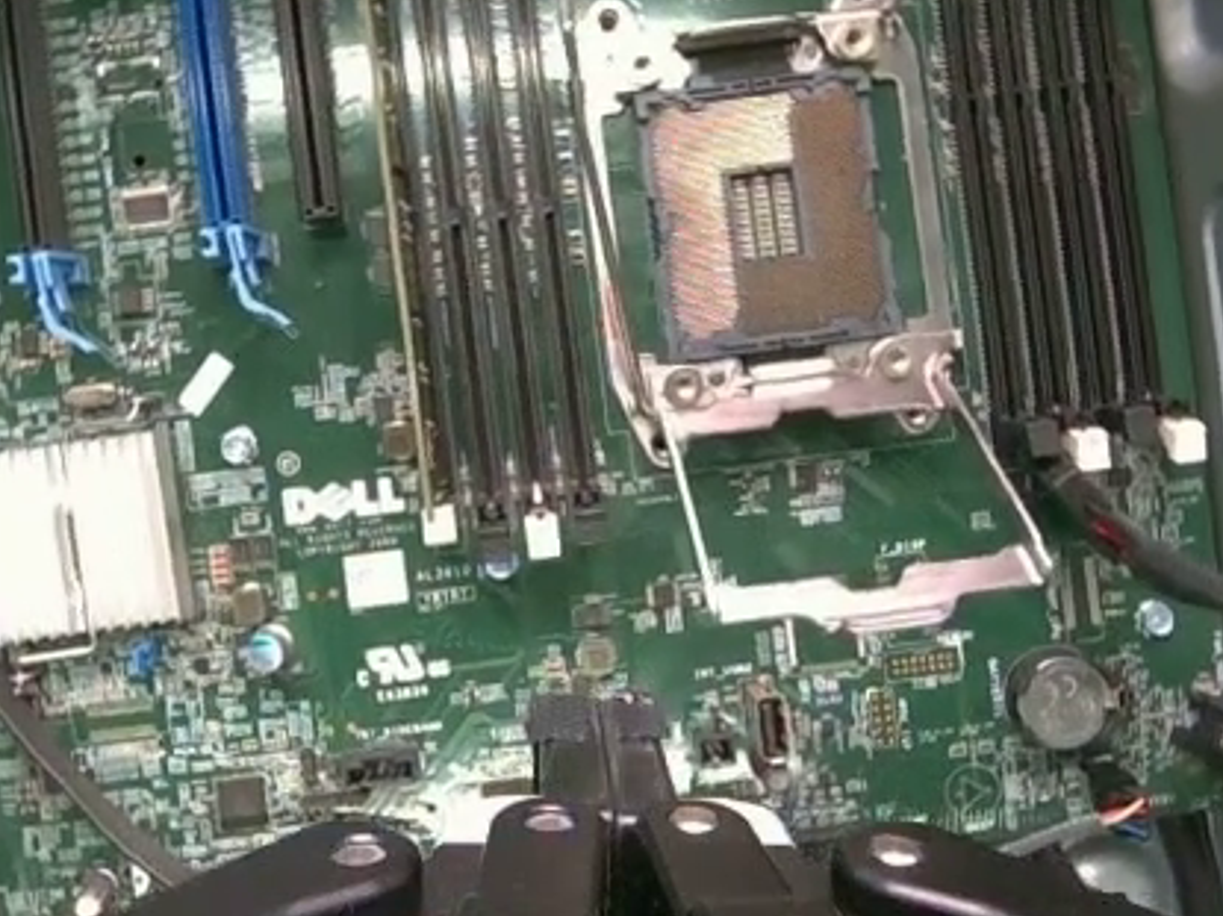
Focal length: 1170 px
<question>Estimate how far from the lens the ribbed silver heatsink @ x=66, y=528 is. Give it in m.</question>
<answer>0.244 meters</answer>
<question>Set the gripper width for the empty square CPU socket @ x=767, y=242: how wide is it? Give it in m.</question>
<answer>0.049 meters</answer>
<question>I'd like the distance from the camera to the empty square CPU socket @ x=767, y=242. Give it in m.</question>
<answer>0.253 meters</answer>
